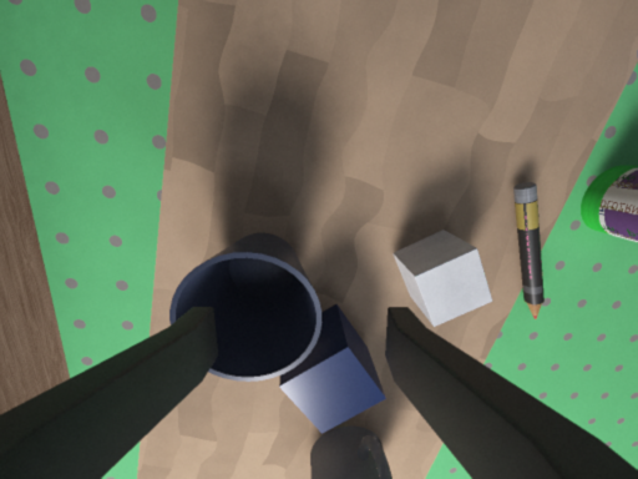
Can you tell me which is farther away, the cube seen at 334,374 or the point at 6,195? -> the point at 6,195
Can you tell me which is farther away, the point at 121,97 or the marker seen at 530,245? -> the marker seen at 530,245
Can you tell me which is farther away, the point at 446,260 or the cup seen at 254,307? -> the cup seen at 254,307
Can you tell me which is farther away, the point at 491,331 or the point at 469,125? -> the point at 491,331
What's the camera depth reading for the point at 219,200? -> 20.5cm
